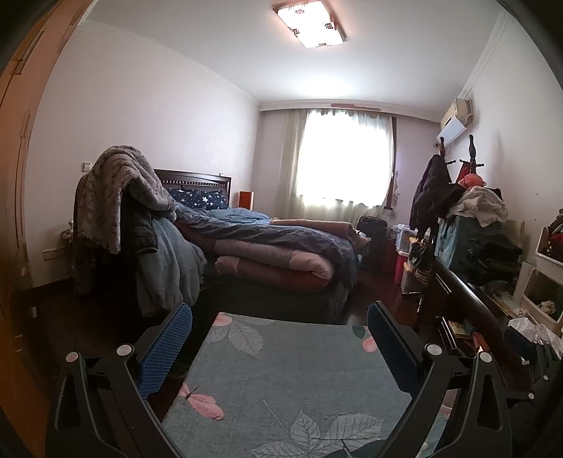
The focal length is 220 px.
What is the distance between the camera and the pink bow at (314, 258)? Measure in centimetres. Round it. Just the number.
not in this picture
